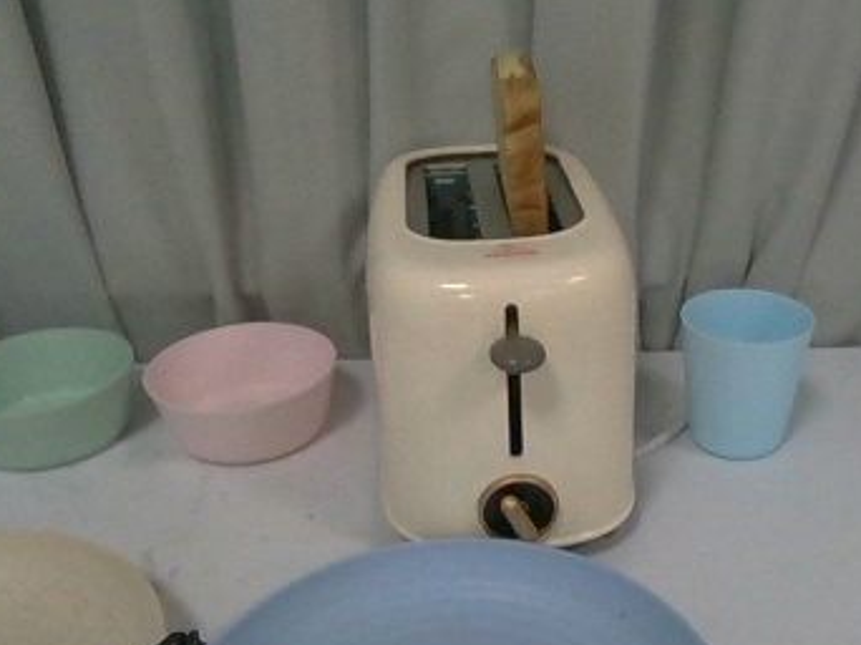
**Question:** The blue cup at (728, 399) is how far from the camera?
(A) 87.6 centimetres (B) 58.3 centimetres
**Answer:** (B) 58.3 centimetres

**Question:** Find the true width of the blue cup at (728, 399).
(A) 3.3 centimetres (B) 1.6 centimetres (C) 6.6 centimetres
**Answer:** (C) 6.6 centimetres

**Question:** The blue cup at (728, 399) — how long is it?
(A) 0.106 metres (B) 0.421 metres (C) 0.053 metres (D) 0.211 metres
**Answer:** (A) 0.106 metres

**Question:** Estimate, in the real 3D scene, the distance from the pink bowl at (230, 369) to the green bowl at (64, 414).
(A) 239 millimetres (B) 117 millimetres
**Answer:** (B) 117 millimetres

